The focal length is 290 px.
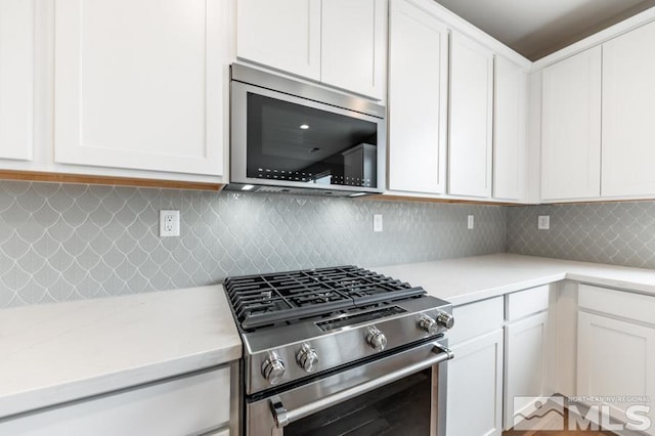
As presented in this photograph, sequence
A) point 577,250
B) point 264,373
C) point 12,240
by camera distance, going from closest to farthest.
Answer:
1. point 264,373
2. point 12,240
3. point 577,250

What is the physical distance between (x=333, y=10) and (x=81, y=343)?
1521 mm

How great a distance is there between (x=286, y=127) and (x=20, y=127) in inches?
31.2

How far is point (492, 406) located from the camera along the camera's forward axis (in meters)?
1.49

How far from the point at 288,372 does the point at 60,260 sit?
99 centimetres

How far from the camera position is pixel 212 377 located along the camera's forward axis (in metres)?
0.79

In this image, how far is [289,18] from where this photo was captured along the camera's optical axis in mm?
1193

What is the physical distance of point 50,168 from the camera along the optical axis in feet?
2.83

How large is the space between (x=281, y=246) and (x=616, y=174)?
2.16 metres

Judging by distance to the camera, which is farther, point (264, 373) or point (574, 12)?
point (574, 12)

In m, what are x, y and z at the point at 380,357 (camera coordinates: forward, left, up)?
(1.02, -0.18, -0.49)

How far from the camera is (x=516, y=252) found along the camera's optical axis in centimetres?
271

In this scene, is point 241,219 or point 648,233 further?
point 648,233

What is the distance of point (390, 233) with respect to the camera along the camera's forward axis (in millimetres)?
1979

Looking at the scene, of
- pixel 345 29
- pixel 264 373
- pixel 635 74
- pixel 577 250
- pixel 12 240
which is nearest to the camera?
pixel 264 373

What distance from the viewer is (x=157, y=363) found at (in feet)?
2.30

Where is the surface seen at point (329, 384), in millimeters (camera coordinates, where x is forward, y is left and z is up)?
(891, -5, -507)

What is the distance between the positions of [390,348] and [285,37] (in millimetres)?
1265

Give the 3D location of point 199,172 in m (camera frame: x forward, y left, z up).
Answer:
(1.06, 0.47, 0.16)

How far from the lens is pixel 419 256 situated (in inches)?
83.3

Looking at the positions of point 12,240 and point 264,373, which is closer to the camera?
point 264,373

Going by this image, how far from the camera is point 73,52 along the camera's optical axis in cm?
86

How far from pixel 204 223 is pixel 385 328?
0.94m
